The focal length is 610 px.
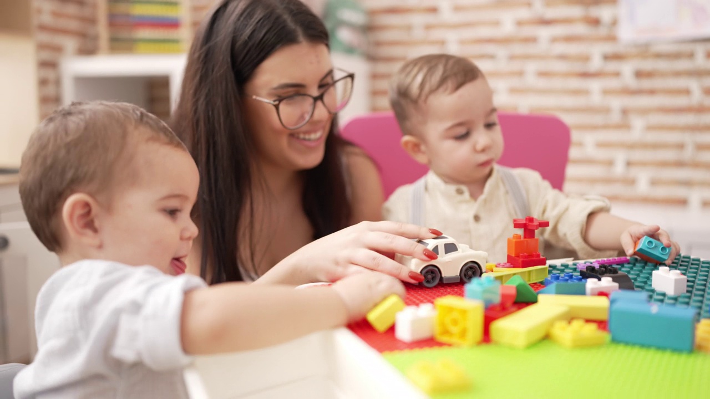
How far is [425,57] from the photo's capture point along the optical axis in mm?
1393

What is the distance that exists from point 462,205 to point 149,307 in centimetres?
85

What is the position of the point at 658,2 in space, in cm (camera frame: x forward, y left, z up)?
(242, -121, 79)

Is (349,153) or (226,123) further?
(349,153)

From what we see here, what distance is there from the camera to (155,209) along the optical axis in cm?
72

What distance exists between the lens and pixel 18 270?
137 centimetres

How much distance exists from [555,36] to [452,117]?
1588 millimetres

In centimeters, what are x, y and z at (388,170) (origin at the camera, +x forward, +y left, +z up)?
(163, -9, 8)

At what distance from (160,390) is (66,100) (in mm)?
2351

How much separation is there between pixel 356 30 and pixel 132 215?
226cm

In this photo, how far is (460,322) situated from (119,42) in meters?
2.79

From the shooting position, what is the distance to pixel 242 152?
4.06ft

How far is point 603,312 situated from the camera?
605 millimetres

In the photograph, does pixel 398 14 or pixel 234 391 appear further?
pixel 398 14

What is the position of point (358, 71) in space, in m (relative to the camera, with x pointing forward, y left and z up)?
(2.83, -0.02, 0.60)

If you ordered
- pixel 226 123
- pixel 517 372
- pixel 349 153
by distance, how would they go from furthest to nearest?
pixel 349 153, pixel 226 123, pixel 517 372

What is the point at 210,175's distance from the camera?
47.9 inches

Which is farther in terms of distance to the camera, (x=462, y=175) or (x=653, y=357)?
(x=462, y=175)

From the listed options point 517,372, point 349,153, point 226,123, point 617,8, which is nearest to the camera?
point 517,372

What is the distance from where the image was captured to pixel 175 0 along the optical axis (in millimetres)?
2775

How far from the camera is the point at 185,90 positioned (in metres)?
1.27

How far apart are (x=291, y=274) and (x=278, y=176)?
560mm

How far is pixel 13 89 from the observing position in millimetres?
2592
